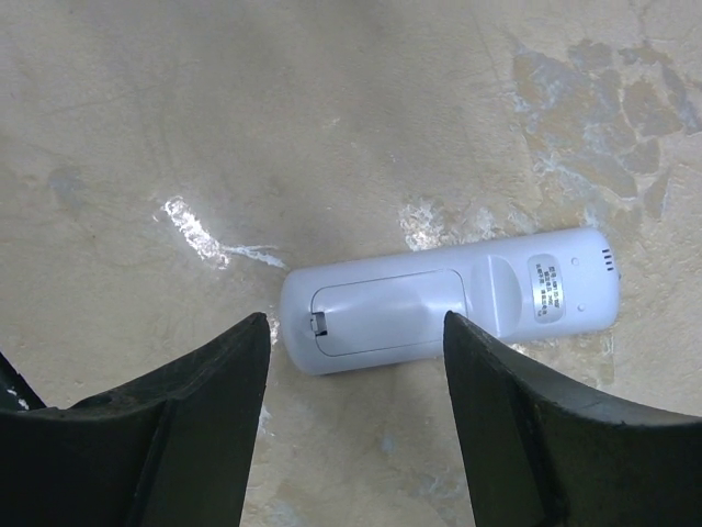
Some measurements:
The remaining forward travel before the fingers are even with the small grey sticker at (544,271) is 2.8cm.
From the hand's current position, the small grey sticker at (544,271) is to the right.
